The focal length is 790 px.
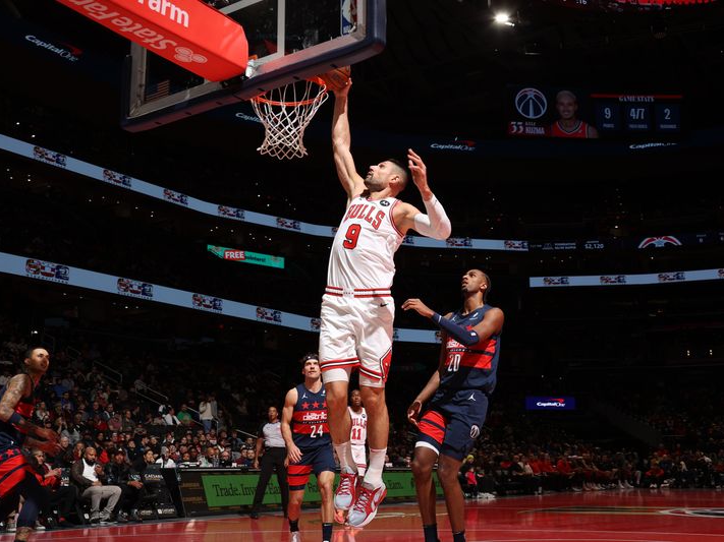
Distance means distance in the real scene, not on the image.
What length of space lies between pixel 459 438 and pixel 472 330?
35.9 inches

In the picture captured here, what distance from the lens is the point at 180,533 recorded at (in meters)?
11.3

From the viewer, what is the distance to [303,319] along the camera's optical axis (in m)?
34.4

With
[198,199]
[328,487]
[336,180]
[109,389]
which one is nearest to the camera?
[328,487]

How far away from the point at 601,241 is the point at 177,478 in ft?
99.4

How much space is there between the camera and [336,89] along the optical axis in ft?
22.8

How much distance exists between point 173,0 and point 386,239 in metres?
3.00

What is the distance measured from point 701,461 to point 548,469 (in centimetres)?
676

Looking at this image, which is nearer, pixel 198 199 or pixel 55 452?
pixel 55 452

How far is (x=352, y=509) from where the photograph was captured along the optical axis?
5765 mm

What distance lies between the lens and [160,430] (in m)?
22.1

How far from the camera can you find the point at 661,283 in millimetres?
39646

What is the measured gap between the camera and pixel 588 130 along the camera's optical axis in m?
36.3

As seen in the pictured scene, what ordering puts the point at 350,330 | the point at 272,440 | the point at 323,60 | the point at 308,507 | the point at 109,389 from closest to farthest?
the point at 350,330, the point at 323,60, the point at 272,440, the point at 308,507, the point at 109,389

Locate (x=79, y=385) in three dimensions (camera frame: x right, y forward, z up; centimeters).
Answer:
(-850, 2379, -347)

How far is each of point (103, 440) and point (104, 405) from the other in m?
3.45

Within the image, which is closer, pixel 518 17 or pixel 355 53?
pixel 355 53

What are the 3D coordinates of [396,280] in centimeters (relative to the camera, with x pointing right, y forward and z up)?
(179, 4108, -48)

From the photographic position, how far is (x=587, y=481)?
29.5 meters

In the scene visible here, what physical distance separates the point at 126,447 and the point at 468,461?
10652 mm

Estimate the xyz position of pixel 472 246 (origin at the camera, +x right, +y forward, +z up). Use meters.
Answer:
(5.51, 39.37, 1.21)

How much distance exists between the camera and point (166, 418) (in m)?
23.2

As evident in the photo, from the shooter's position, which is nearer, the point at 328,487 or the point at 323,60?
the point at 323,60
